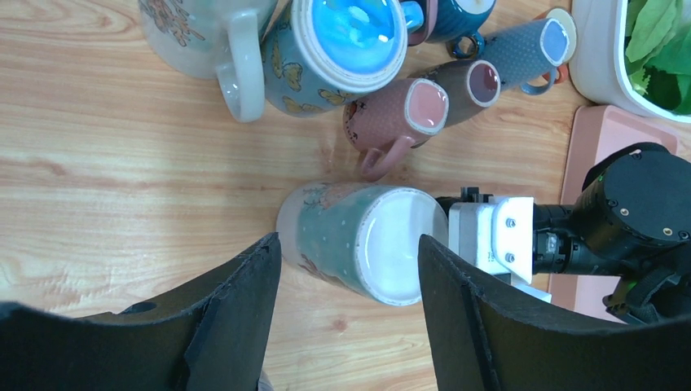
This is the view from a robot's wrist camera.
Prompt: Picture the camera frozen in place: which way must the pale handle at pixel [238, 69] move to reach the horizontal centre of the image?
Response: right

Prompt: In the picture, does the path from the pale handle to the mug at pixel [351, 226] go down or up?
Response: down

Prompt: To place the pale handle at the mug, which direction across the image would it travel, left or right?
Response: right

